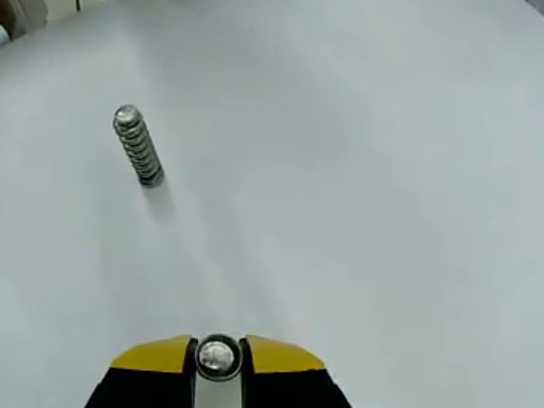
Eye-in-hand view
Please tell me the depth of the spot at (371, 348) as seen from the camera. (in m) 0.156
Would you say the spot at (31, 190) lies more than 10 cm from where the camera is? yep
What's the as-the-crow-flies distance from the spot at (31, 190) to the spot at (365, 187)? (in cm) 22.1
